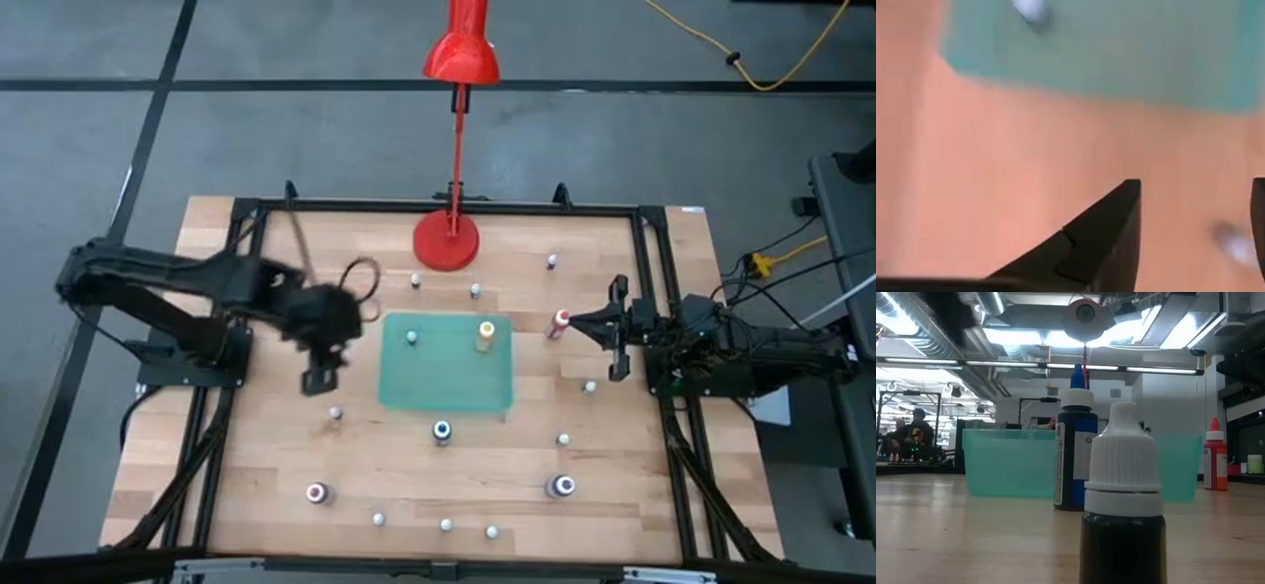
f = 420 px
The small bottle located at column 1232, row 244 has a depth from the camera of 29.4 cm.
The distance between the lens and pixel column 1232, row 100 is 29.1 cm.
The distance between the lens and pixel column 1163, row 183 is 29.5 cm.
Pixel column 1261, row 164 is at a depth of 29.1 cm.
From the viewpoint of this photo, pixel column 948, row 182 is 30.3 cm away.
